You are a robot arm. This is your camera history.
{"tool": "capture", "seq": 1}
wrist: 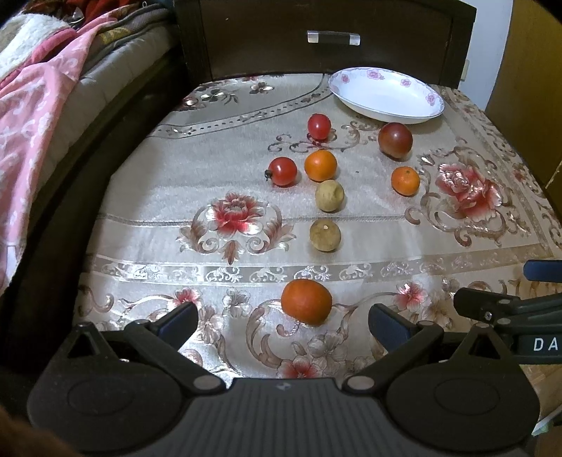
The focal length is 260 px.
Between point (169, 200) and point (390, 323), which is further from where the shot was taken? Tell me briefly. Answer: Point (169, 200).
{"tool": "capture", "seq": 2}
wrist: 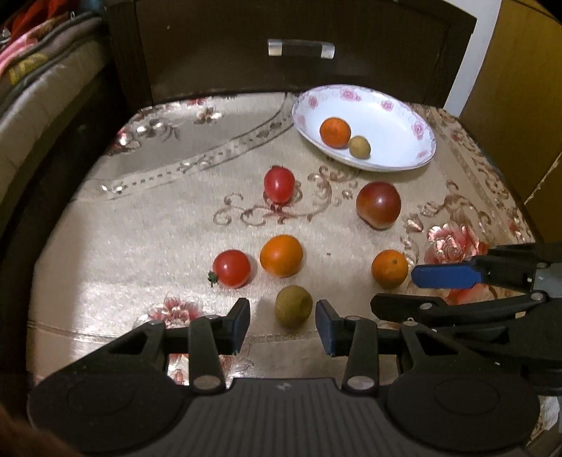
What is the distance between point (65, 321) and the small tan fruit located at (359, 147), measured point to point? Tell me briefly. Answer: Estimated: 13 inches.
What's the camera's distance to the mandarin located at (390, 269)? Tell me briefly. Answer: Somewhere near 8 inches.
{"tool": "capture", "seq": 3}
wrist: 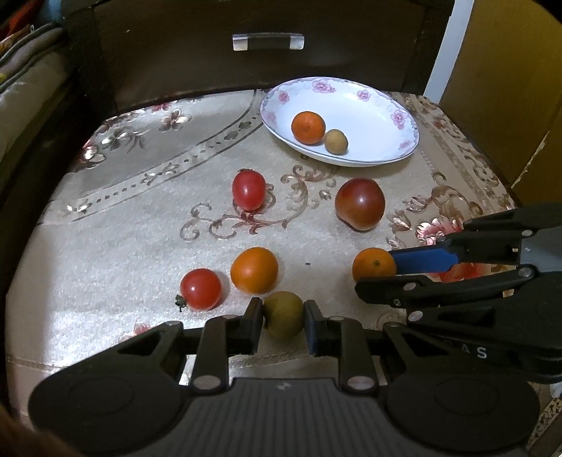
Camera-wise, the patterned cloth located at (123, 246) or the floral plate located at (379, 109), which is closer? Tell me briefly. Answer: The patterned cloth, it seems.
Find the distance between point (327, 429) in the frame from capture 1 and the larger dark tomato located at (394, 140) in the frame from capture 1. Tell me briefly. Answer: Approximately 11 inches.
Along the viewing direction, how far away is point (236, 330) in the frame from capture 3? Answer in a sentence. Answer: The camera is 4 inches from point (236, 330) in the frame from capture 3.
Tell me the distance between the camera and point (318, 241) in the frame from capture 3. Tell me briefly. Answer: 8 inches or so.
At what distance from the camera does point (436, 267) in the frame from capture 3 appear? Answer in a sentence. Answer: The camera is 6 inches from point (436, 267) in the frame from capture 3.
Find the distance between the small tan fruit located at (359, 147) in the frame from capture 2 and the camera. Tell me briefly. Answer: 10 inches, roughly.
